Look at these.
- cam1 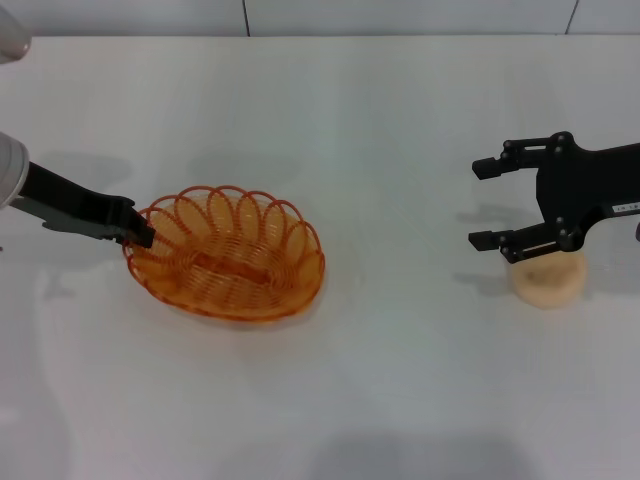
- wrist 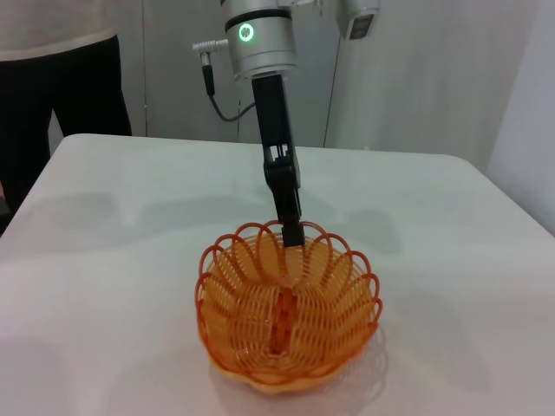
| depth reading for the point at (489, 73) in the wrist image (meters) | 0.866 |
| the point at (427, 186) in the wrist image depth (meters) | 0.750 |
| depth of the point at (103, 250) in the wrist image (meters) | 0.504 |
